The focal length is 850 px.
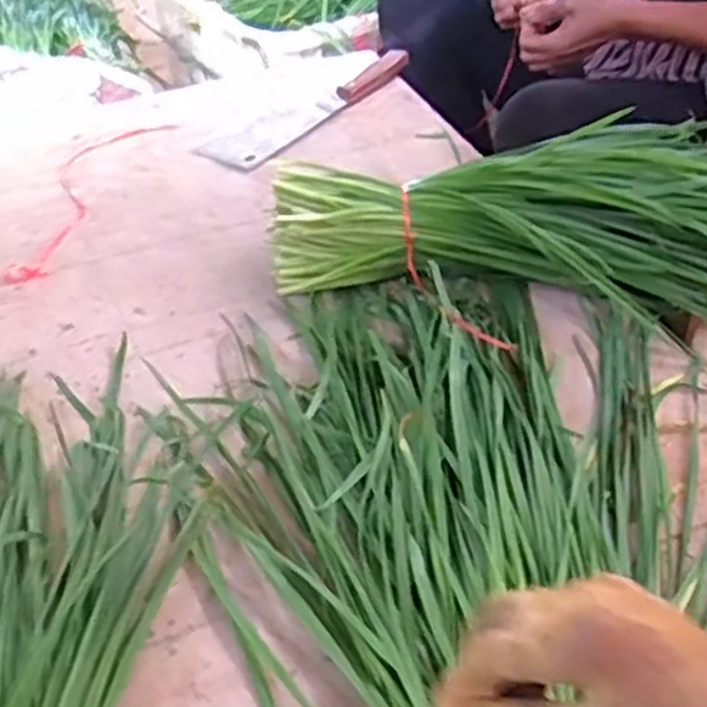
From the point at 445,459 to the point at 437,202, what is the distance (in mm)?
244

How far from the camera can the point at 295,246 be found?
0.73 metres

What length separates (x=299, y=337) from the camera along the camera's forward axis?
71.9 centimetres

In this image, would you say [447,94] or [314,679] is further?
[447,94]

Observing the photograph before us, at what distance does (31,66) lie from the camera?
1438 mm

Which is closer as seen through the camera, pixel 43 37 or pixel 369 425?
pixel 369 425

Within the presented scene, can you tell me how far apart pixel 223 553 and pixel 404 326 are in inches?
9.76

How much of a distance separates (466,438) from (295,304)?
239 mm

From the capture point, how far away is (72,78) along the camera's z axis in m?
1.44

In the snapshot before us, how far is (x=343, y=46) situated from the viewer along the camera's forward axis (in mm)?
1289

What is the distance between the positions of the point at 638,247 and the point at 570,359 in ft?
0.37

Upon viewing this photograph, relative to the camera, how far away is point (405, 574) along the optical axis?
51.4 cm

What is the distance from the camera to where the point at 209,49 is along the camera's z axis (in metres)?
1.36

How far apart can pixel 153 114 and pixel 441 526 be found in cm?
68.1

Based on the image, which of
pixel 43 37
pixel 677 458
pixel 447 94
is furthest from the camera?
pixel 43 37

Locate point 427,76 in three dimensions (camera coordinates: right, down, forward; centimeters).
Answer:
(10.2, -37.3, 117.1)

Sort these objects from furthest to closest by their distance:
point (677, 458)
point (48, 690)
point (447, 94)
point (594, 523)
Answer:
point (447, 94) > point (677, 458) > point (594, 523) > point (48, 690)

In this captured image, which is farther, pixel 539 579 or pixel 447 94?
pixel 447 94

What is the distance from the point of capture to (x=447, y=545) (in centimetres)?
52.0

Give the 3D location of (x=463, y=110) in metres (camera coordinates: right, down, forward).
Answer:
(0.160, -0.350, 1.245)

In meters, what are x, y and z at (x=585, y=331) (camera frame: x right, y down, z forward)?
(0.197, -0.018, 0.711)

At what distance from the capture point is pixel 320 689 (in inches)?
19.47

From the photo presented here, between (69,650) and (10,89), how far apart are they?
1147mm
